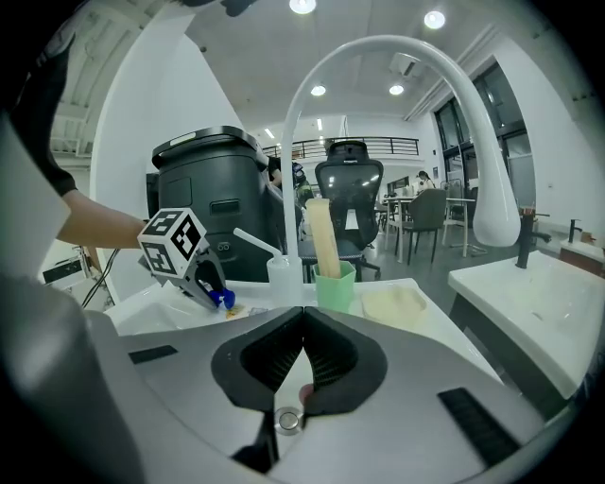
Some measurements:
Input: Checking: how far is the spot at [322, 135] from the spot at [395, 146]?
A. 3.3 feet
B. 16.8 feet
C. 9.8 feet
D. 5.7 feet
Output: C
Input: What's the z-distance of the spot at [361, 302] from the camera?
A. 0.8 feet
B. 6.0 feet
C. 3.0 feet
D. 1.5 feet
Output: A
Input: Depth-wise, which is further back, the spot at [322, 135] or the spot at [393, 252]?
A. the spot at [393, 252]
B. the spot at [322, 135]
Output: B
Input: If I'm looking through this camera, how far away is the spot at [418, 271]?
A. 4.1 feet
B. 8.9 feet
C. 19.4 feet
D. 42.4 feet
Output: A
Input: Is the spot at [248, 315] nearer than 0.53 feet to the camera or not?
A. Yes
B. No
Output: B
